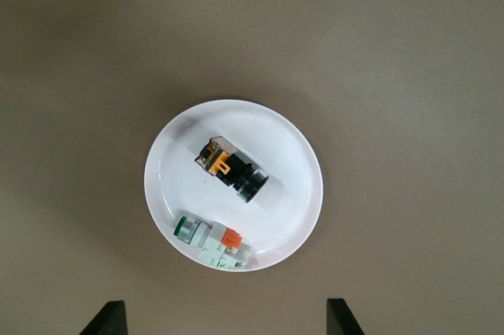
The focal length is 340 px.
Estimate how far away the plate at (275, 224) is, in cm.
35.1
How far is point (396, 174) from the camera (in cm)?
33.8
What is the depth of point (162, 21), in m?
0.325
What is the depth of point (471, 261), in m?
0.353
